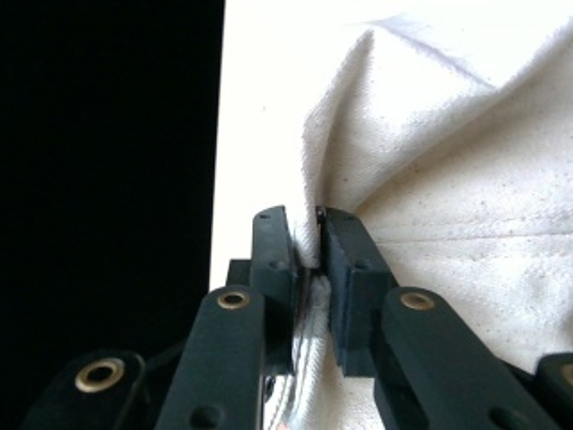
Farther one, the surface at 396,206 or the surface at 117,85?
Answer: surface at 117,85
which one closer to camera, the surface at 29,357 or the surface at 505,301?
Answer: surface at 505,301
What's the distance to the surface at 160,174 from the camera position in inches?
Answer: 40.8
